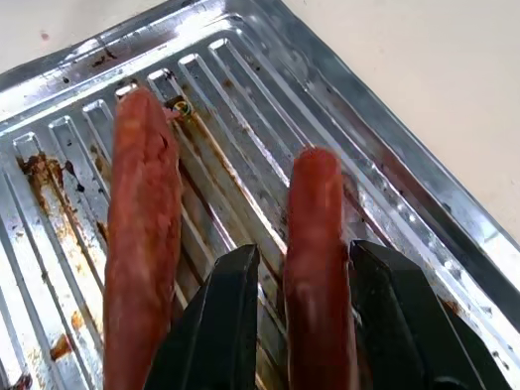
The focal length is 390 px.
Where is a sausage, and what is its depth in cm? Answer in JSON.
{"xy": [145, 209], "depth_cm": 10.6}
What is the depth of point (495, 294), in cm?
10.5
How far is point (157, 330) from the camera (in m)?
0.097
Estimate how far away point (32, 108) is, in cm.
14.7
